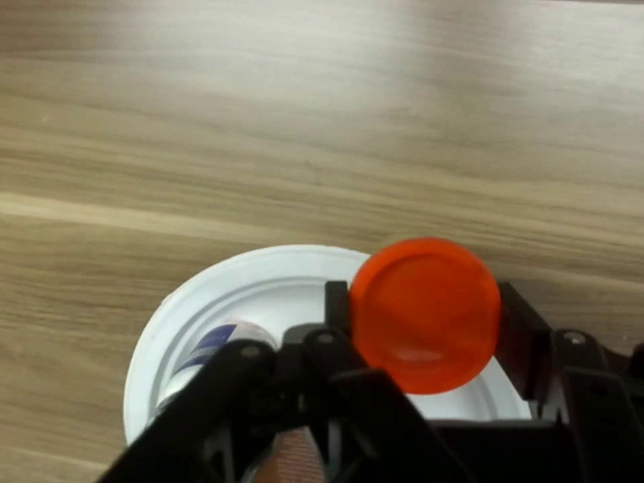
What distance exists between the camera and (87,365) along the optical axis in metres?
0.298

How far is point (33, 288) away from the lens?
29.4 centimetres

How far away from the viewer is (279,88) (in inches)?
9.77

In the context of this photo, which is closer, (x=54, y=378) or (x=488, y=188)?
(x=488, y=188)

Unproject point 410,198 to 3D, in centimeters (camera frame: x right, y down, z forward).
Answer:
(4.4, -2.2, 24.7)

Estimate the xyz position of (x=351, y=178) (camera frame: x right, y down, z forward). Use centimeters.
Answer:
(1.5, -3.2, 25.0)

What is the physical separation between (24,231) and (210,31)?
15.8 centimetres

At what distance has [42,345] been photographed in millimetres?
301

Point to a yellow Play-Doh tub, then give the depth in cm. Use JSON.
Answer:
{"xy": [426, 322], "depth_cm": 15.8}

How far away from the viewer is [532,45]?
22.4cm

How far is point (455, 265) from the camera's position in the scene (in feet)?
0.508

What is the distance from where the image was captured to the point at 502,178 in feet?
0.780

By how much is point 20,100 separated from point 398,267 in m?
0.239

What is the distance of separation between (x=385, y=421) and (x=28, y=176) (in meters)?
0.271

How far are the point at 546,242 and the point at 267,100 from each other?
0.155 metres

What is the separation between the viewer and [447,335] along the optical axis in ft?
0.519

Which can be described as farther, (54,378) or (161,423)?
(54,378)

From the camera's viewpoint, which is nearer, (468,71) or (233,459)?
(233,459)
